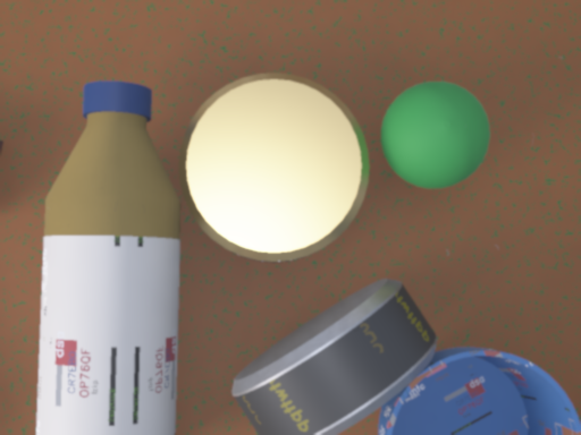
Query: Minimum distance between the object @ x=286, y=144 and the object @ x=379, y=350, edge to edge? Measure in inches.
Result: 1 inch
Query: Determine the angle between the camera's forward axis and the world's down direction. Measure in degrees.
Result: 4°
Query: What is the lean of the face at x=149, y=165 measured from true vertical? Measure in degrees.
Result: 33°
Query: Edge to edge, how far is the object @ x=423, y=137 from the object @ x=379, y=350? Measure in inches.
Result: 2 inches
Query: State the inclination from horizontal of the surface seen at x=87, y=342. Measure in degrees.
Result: 5°
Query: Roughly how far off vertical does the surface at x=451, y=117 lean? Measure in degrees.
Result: 81°
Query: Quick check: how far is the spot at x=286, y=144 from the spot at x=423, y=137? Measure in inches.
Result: 2 inches
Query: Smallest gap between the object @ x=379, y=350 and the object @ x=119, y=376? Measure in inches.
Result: 1 inch
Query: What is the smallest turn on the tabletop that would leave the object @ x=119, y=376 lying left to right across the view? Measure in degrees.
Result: 89°
